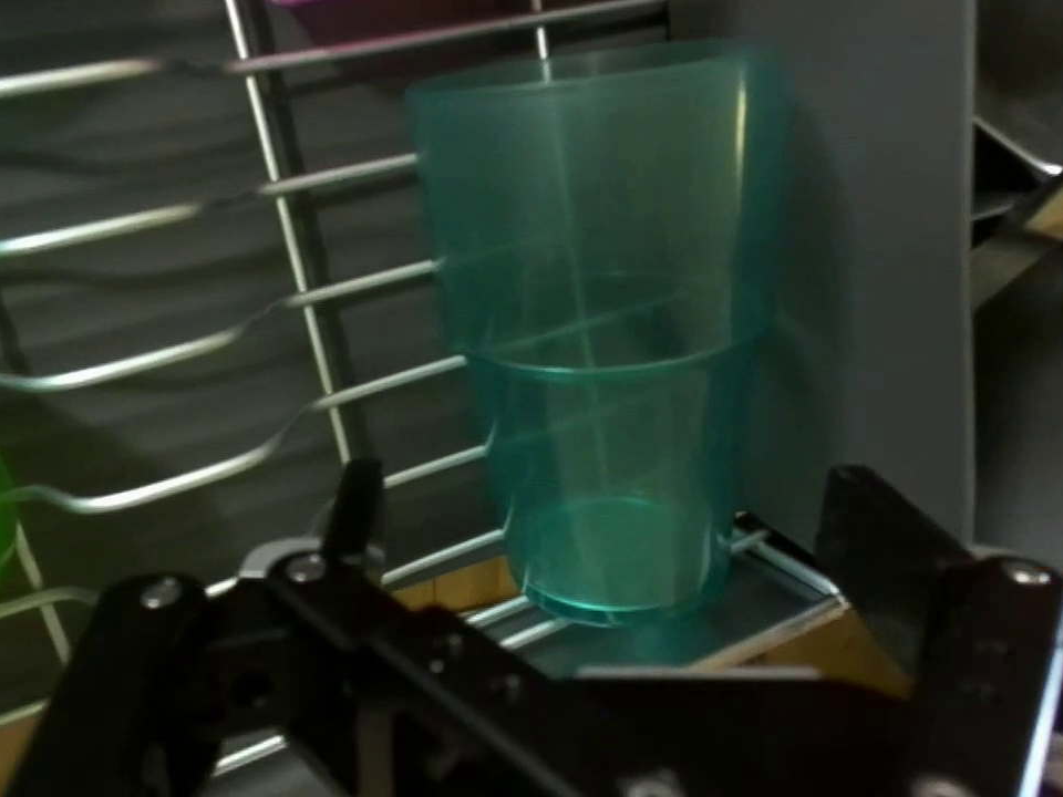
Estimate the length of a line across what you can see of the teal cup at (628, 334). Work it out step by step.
Actual size ≈ 7.4 cm
Opposite edges: (463, 357), (769, 315)
Size in pixels = √((769 − 463)² + (357 − 315)²) = 309 px
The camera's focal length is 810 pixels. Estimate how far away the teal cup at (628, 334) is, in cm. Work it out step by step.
Distance = focal length × actual size ÷ size in pixels = 810 × 7.4 ÷ 309 = 19.4 cm
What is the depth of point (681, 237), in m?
0.18
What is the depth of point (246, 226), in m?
0.23
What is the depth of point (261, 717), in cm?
11.6
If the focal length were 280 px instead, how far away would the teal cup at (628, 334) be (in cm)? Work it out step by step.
Distance = focal length × actual size ÷ size in pixels = 280 × 7.4 ÷ 309 = 6.7 cm
